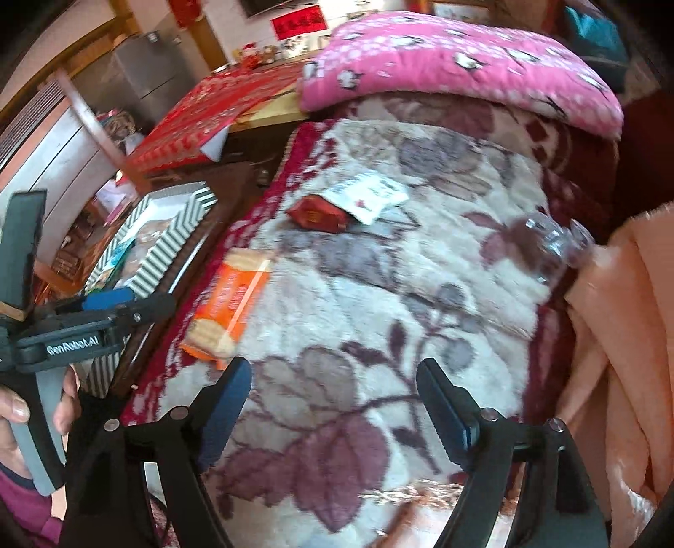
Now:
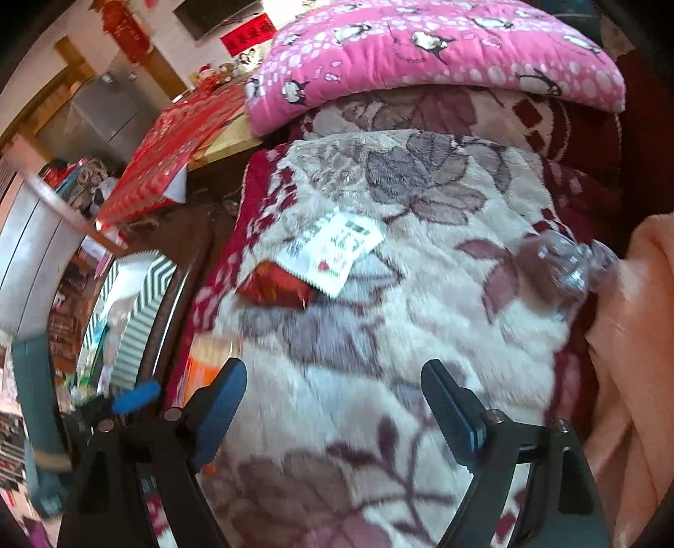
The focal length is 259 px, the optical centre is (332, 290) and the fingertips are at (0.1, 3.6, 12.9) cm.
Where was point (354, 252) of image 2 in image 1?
[385, 198]
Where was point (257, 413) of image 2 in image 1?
[281, 314]
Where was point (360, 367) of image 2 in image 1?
[380, 279]
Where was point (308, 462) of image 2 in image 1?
[321, 359]
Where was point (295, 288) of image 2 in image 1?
[336, 213]
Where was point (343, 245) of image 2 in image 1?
[377, 193]
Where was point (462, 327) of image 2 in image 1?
[463, 266]
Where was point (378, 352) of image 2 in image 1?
[396, 269]
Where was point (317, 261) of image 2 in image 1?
[356, 200]
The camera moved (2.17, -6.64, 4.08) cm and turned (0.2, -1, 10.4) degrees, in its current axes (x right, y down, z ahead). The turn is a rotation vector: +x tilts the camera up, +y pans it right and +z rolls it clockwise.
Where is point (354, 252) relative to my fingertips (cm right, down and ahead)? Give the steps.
Match in image 1: (385, 198)
Lens distortion: too large to triangulate
Estimated depth ~ 19.4 cm
Right of the camera = (x - centre x) * depth / focal length = (354 - 332) * 19.4 / 259 = 1.6 cm
Down from the camera = (y - centre y) * depth / focal length = (252 - 290) * 19.4 / 259 = -2.8 cm
Offset = (right, down, depth) - fingertips = (1.6, -2.8, 19.4) - (0.1, 3.6, 12.9) = (1.5, -6.4, 6.5) cm
Between the fingers? no
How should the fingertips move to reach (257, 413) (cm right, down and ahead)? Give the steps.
Match in image 1: (281, 314)
Lens distortion: too large to triangulate
Estimated depth ~ 18.0 cm
Right of the camera ~ -5.9 cm
Down from the camera ~ 9.6 cm
Offset = (right, down, depth) - fingertips = (-5.9, 9.6, 18.0) - (0.1, 3.6, 12.9) = (-6.0, 6.0, 5.1) cm
Between the fingers? no
